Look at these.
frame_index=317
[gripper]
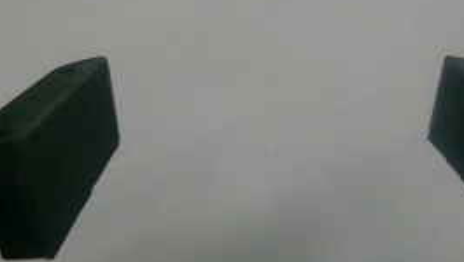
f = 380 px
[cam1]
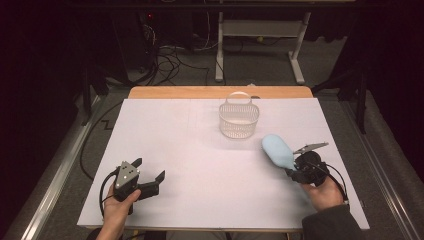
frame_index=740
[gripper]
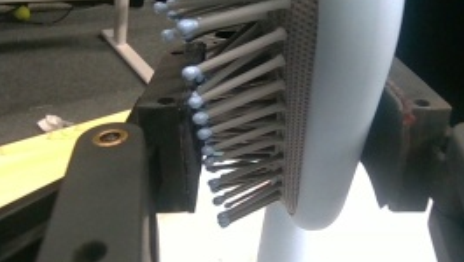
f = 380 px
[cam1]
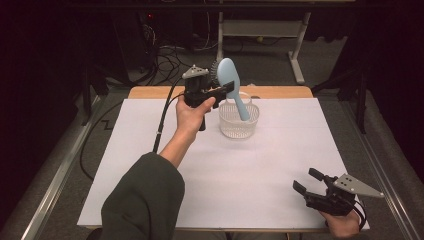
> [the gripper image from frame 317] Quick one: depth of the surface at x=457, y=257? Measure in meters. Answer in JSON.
{"estimate_m": 0.135}
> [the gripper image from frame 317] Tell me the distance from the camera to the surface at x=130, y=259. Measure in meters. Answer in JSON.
{"estimate_m": 0.142}
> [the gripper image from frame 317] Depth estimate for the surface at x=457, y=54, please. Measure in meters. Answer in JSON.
{"estimate_m": 0.205}
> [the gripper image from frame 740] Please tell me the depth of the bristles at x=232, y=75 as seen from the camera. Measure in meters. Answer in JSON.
{"estimate_m": 0.087}
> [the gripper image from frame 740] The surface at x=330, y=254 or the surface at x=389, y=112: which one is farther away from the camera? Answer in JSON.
{"estimate": "surface at x=330, y=254"}
